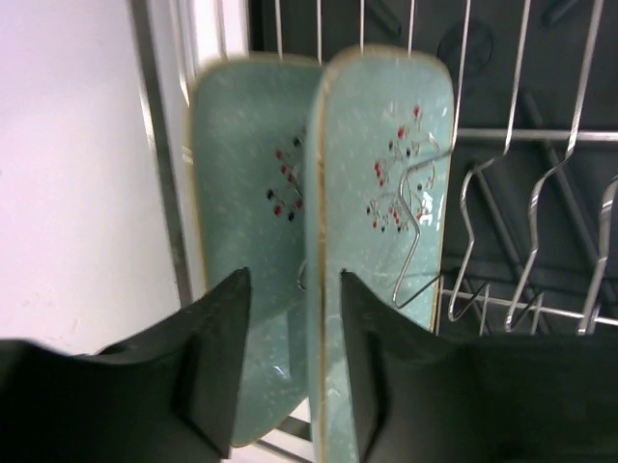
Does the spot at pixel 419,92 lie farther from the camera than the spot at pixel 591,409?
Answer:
Yes
